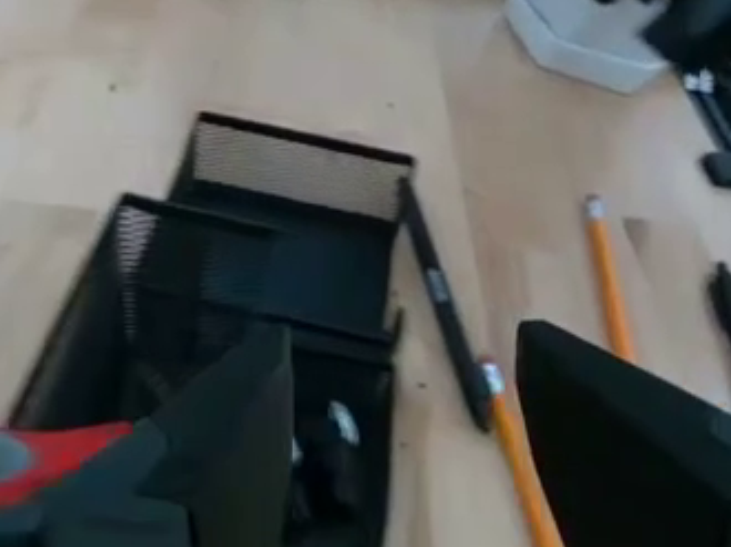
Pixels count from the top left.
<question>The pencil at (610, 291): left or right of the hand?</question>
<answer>Right.</answer>
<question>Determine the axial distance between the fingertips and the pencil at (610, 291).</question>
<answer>23.0 cm.</answer>
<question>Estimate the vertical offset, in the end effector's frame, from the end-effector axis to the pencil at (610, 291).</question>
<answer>Down: 10.1 cm.</answer>
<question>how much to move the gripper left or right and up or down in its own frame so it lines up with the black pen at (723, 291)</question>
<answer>Right: 19.1 cm; down: 10.6 cm.</answer>
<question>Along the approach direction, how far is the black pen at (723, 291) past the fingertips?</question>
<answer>23.9 cm.</answer>
